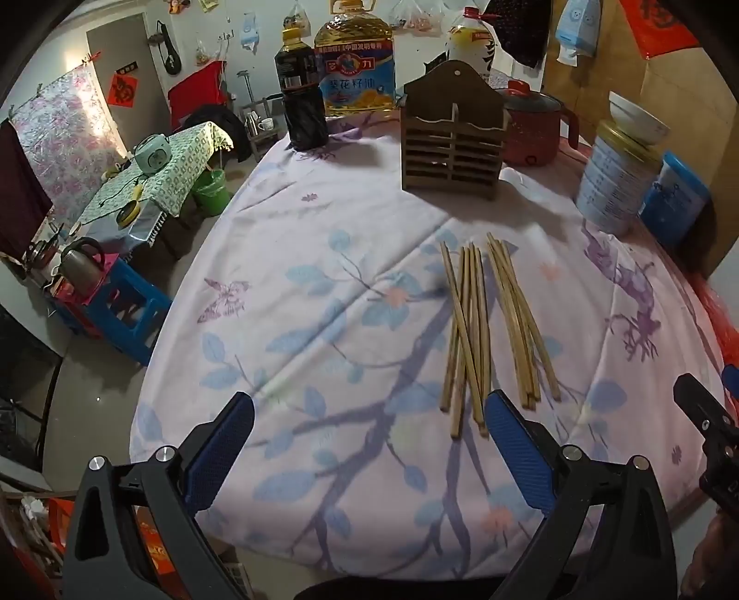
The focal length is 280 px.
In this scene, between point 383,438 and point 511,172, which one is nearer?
point 383,438

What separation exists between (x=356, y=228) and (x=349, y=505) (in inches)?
12.10

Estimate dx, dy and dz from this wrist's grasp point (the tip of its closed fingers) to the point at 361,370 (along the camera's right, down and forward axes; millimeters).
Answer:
(-8, 15, 120)

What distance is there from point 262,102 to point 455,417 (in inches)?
103.88

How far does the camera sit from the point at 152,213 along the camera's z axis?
1057 mm

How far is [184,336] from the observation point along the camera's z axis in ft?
0.89

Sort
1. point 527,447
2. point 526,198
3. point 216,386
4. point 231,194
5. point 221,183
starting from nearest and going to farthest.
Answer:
point 527,447 < point 216,386 < point 526,198 < point 221,183 < point 231,194

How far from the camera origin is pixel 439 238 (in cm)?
33.6

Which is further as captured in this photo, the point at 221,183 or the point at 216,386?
the point at 221,183

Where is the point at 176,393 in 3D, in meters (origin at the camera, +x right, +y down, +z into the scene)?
(-0.200, 0.082, 0.235)

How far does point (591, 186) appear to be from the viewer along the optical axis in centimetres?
32.8

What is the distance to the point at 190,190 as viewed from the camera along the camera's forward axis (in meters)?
1.31

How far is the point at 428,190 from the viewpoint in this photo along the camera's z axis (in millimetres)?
393

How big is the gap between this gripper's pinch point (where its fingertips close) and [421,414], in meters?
0.12

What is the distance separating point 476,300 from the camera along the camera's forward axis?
28.2 cm

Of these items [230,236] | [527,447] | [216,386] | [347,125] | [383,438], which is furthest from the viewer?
[347,125]

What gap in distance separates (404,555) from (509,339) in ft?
0.72

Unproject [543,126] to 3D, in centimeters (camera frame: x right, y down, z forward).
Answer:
(29.3, -31.9, 33.7)

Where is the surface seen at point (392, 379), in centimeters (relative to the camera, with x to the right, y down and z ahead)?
(1.9, 5.7, 24.5)

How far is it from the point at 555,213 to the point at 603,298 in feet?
0.54

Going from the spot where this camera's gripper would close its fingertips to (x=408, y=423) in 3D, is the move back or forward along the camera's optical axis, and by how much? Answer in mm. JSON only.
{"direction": "forward", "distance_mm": 92}

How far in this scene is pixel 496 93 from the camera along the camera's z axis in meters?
0.28

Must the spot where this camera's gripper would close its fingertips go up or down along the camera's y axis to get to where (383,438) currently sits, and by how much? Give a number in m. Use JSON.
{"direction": "down", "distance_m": 0.067}

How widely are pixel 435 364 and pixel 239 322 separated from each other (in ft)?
0.67

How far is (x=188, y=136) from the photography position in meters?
1.25

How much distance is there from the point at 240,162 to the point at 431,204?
2388 mm

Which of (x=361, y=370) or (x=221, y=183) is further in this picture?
(x=221, y=183)
